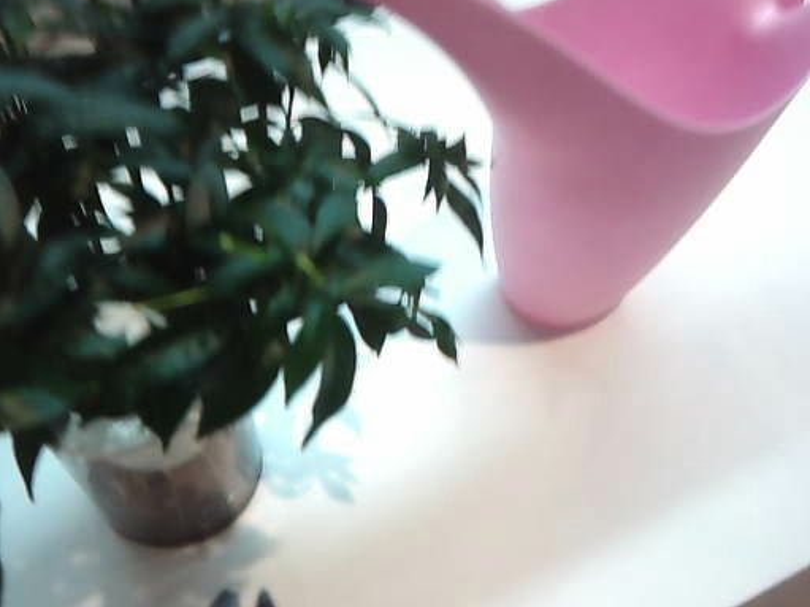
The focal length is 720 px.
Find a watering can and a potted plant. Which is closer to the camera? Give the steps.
Watering can: at (649, 148), depth ~ 30.6 cm
Potted plant: at (135, 171), depth ~ 16.2 cm
Compare the depths: 16.2 < 30.6
Closer: potted plant
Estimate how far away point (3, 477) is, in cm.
43.2
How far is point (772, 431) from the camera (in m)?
0.428
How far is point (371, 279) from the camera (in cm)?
15.4
